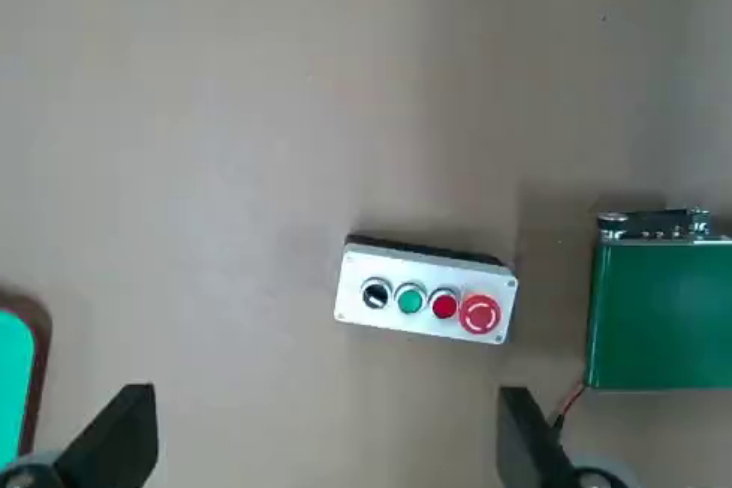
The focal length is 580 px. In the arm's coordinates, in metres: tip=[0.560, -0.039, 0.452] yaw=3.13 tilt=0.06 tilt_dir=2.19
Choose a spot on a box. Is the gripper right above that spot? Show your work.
Box: at (425, 297)
Going straight down, the gripper lands at: (345, 180)
Error right in the image ≈ 0.075 m
Error up in the image ≈ -0.103 m
Image right, in the arm's axes = (cos(yaw), sin(yaw)) = (cos(3.13), sin(3.13)) = (-1.000, 0.012)
Image up, in the arm's axes = (-sin(yaw), cos(yaw)) = (-0.012, -1.000)
Move = error right × image right + error up × image up = 0.075 × (-1.000, 0.012) + (-0.103) × (-0.012, -1.000) = (-0.074, 0.104) m
New position = tip + move = (0.560, -0.039) + (-0.074, 0.104) = (0.486, 0.065) m
Distance to move = √((-0.074)² + 0.104²) = 0.128 m
Lined up (within 0.02 m)? 0.128 ≥ 0.02, so no
